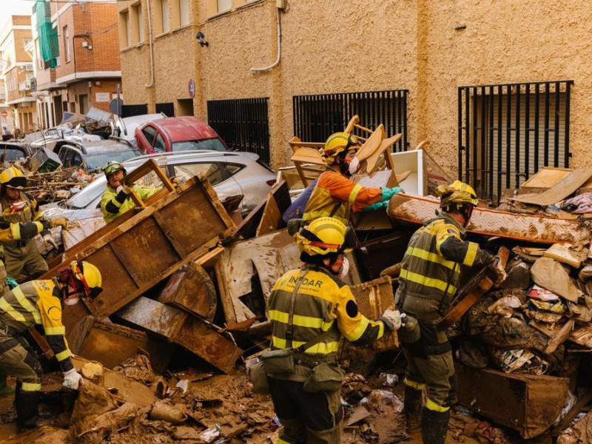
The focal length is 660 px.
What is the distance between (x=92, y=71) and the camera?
3428 cm

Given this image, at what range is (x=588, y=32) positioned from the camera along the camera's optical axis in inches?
282

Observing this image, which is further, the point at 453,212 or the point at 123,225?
the point at 123,225

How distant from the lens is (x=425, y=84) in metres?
9.67

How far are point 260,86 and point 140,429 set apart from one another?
10.5 m

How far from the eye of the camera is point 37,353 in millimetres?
6211

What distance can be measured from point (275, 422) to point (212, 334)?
118 cm

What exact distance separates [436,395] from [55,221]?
4807 millimetres

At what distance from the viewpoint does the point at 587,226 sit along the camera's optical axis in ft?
17.9

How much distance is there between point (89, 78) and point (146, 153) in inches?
894

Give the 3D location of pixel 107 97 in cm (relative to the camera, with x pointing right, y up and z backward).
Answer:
(-999, 661, -3475)

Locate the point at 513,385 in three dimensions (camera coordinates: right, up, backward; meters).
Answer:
(1.63, -1.22, -4.91)

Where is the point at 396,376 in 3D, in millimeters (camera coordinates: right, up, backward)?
(911, -1402, -5953)

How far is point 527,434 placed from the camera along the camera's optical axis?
15.8 ft

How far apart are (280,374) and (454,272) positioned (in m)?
1.60

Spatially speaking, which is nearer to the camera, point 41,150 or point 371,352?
point 371,352

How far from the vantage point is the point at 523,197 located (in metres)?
6.41

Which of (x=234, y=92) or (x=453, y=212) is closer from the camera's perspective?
(x=453, y=212)

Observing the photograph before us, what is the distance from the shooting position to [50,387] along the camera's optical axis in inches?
218

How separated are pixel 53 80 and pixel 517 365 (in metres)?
40.7

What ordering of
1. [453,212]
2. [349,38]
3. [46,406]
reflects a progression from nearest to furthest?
[453,212] → [46,406] → [349,38]

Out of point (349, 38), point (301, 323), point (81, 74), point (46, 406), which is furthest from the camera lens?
point (81, 74)

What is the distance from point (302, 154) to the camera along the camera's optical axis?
7.80m
